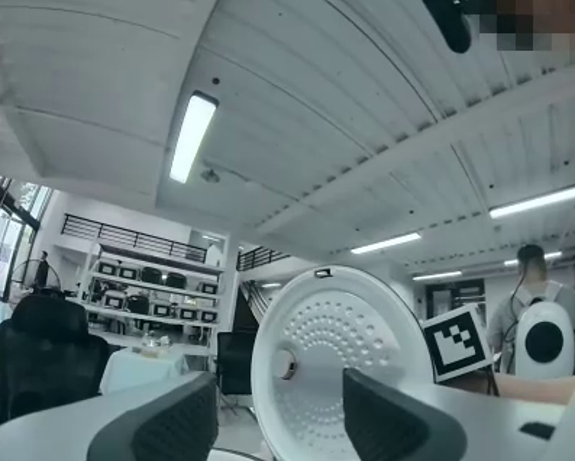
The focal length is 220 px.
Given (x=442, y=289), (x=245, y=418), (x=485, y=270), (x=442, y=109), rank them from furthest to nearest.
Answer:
(x=442, y=289)
(x=485, y=270)
(x=245, y=418)
(x=442, y=109)

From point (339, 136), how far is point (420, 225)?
2.263 m

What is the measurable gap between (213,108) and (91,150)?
6.505ft

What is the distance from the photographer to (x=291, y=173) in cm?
264.6

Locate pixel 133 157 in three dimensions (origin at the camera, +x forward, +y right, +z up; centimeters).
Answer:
(229.8, -181.5, 93.9)

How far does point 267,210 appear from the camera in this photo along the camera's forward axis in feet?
11.605

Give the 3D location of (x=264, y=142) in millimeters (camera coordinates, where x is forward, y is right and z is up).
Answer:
(2216, -232, 904)

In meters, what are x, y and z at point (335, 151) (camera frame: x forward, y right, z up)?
(2.248, 0.493, 0.829)

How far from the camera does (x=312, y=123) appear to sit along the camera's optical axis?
6.434 ft

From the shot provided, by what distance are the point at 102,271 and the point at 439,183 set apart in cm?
435.2

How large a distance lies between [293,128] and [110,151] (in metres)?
2.146

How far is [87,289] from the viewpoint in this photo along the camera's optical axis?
219.3cm

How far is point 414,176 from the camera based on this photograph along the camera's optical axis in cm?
236.8

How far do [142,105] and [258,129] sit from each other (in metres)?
1.100

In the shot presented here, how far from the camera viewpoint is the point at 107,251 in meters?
2.519

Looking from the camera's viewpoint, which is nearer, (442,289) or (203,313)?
(203,313)

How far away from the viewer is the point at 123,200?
2.944m

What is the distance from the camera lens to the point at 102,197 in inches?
108.92

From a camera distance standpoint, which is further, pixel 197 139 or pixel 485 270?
pixel 485 270

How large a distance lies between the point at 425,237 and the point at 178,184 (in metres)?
4.161

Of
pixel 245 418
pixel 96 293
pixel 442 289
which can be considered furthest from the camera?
pixel 442 289

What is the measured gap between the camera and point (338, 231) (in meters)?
3.921

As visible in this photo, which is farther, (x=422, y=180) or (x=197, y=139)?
(x=422, y=180)
